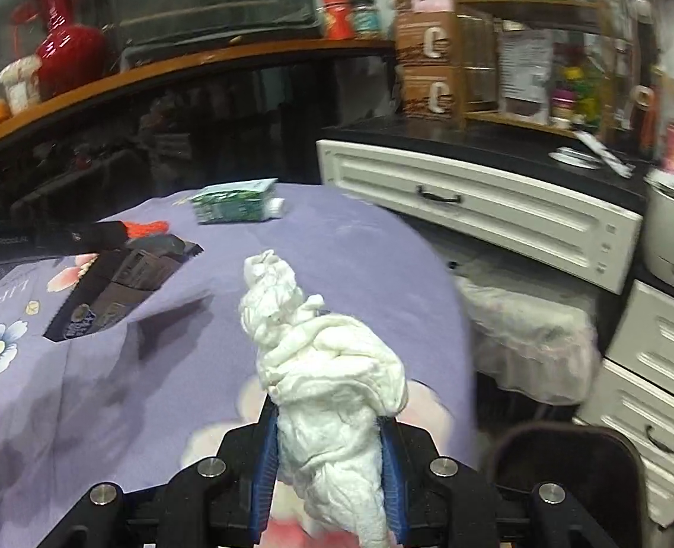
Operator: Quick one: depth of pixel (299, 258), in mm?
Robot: 379 mm
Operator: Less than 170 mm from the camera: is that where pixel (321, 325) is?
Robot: yep
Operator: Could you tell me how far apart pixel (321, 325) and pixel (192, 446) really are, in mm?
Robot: 155 mm
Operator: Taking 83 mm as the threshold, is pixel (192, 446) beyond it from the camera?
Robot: yep
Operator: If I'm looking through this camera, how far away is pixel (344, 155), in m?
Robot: 0.882 m
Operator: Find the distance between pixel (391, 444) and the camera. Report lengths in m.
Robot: 0.087 m
